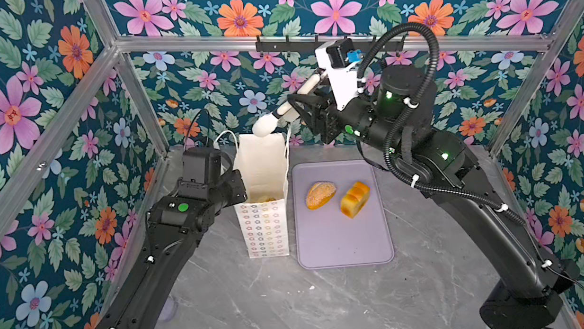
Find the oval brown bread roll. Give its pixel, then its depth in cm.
(319, 194), 103.8 cm
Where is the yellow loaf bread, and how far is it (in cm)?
(353, 203), 100.1 cm
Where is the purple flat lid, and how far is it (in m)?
(170, 309), 0.857 m
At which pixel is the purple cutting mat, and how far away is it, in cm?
(324, 237), 99.8 cm
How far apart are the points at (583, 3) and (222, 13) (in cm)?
89.6
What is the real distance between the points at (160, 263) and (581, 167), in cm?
99.3
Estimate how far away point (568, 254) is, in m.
0.94
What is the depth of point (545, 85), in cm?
100.6
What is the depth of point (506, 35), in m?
0.94
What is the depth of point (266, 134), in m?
0.68
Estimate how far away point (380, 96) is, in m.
0.45
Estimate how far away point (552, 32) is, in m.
0.93
